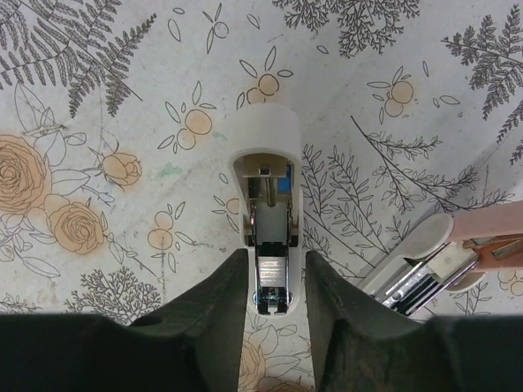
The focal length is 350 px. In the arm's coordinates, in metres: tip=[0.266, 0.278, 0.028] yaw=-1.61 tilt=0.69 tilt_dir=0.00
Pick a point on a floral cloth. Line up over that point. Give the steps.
Floral cloth: at (425, 101)
Going straight down, the gripper lands at: (276, 255)
Offset right in the picture ≈ 0.067 m
Offset up in the picture ≈ 0.068 m
Picture right, in the arm's axes = (cos(yaw), sin(yaw)) = (cos(-1.61), sin(-1.61)) = (-0.039, -0.999)
Picture up, in the arm's axes = (-sin(yaw), cos(yaw)) = (0.999, -0.039)
Move = offset right × picture right + offset up × picture up = 0.067 × (-0.039, -0.999) + 0.068 × (0.999, -0.039) = (0.065, -0.070) m
Goal = tip + move = (0.266, 0.278) + (0.065, -0.070) = (0.331, 0.208) m
Distance to move = √(0.065² + (-0.070)²) = 0.096 m
Lined up before the move (within 0.02 m)? 0.096 ≥ 0.02, so no
